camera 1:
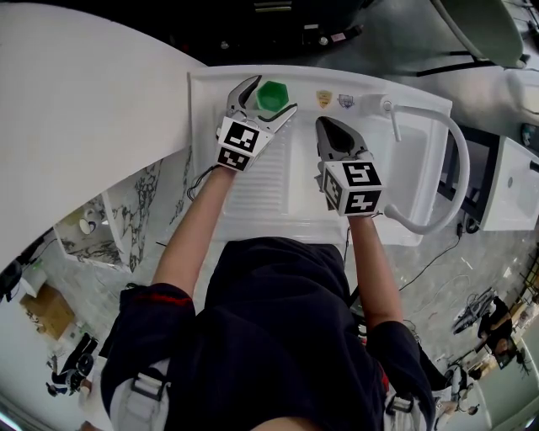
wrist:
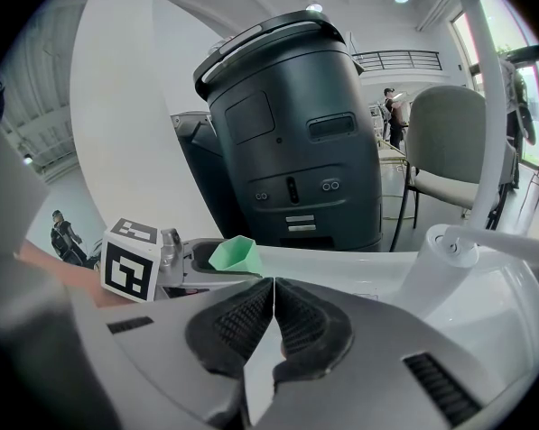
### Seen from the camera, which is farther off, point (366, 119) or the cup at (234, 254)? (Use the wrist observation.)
point (366, 119)

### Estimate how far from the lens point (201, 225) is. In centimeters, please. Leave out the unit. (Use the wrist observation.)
36.5

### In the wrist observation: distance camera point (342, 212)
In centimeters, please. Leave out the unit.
39.3

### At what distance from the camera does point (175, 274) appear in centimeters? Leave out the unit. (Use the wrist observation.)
13.4

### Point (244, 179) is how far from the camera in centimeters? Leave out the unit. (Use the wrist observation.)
46.8

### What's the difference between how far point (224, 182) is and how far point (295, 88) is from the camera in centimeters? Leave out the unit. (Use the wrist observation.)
51.0

